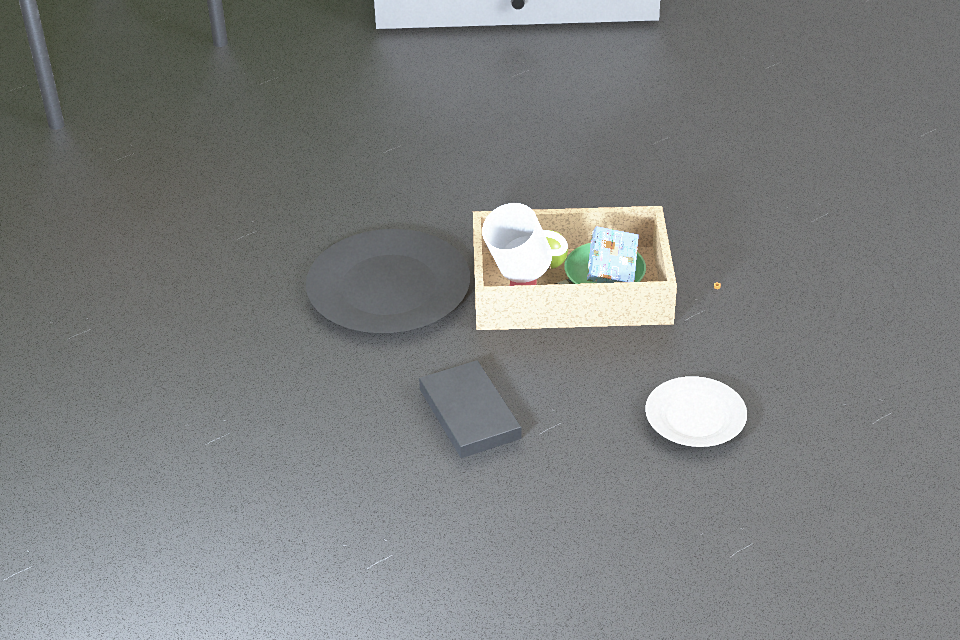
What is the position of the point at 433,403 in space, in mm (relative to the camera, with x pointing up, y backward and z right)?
(-119, -2240, -66)

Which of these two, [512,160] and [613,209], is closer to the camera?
[613,209]

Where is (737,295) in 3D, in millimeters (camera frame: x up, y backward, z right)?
(38, -2439, 399)

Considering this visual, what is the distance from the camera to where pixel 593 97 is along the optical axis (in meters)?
2.871

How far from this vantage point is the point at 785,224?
2.573 metres

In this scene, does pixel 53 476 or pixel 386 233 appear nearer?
pixel 53 476

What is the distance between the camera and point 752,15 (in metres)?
3.082

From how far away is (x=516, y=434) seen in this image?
220.1cm

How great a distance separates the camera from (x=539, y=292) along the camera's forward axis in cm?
234.4

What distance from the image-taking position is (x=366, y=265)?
2.507 meters

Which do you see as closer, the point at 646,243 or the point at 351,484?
the point at 351,484

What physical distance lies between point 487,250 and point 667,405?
0.446m

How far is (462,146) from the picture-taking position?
9.059ft

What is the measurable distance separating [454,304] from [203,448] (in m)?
0.453

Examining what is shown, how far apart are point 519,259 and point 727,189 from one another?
48.9 centimetres

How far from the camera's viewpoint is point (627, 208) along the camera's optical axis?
249.0cm

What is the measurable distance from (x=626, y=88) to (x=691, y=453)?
0.936 meters
